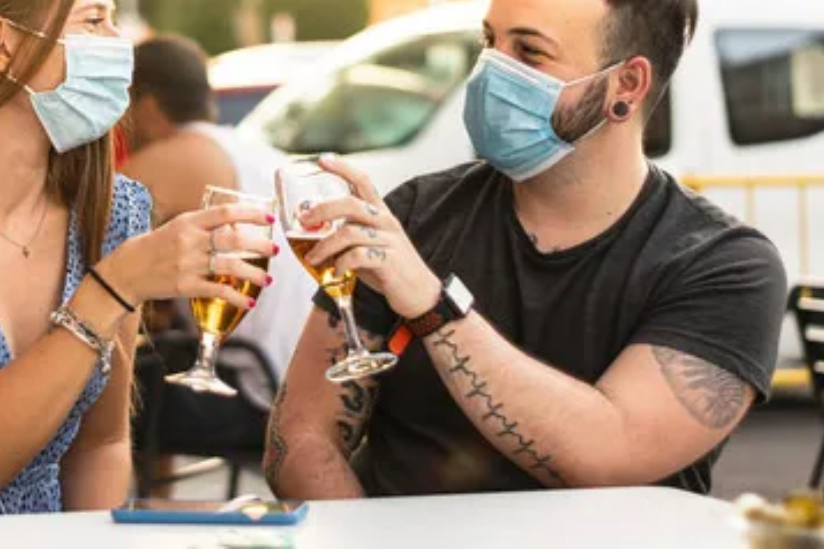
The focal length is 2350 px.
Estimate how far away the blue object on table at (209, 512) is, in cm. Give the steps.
Edges: (111, 510), (306, 510)
Real size: about 27.5 cm
Size in the image = 306 - 111 = 195 px
Distance = focal length * real size / size in the image = 2350 * 27.5 / 195 = 331.4 cm
